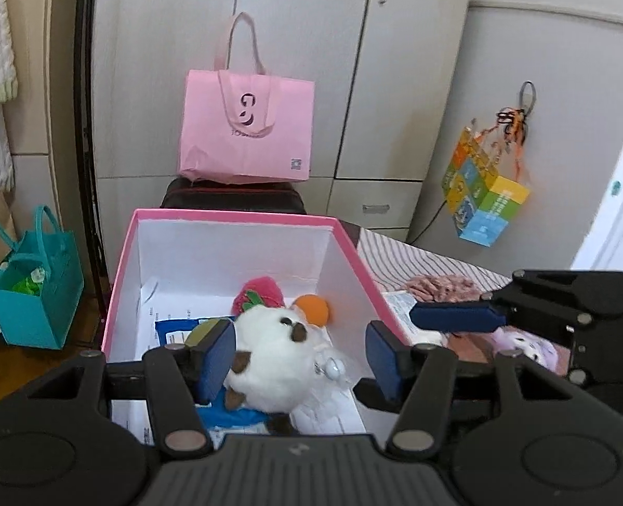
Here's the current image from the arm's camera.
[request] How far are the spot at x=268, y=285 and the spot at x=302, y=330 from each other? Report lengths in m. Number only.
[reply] 0.107
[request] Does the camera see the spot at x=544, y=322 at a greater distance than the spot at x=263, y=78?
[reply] No
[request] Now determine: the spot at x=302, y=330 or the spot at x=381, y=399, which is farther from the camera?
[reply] spot at x=302, y=330
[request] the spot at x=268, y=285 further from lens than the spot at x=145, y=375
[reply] Yes
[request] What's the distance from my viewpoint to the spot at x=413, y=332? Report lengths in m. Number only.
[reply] 0.405
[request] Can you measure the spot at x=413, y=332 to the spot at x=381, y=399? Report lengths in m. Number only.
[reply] 0.250
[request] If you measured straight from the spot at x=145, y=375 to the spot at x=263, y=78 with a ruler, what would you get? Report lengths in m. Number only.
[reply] 0.901
